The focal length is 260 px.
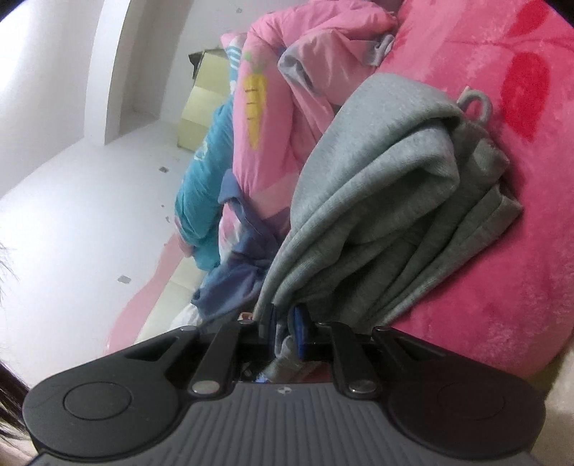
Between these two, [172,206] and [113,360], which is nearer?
[113,360]

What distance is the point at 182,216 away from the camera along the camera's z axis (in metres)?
0.94

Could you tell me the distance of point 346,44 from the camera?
18.65 inches

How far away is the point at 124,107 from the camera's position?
2.47m

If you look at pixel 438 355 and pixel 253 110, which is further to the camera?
pixel 253 110

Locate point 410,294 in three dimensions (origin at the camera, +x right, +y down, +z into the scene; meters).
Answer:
(0.060, 0.025, 0.118)

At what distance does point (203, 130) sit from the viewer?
8.010 feet

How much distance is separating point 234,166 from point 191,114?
213.8cm

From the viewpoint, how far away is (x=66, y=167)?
1.77 meters

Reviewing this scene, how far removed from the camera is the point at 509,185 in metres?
0.08

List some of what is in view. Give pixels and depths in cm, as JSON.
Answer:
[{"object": "grey garment", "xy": [387, 201], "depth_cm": 9.1}]

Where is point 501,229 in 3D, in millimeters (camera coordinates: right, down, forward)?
(84, -5, 79)

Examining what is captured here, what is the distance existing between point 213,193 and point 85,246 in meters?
1.25

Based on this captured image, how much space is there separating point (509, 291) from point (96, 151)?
117.58 inches

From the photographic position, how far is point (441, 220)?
0.10 m

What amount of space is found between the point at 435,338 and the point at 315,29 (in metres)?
0.71

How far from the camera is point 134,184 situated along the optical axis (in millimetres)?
2007

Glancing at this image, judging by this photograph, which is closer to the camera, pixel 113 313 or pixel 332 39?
pixel 332 39
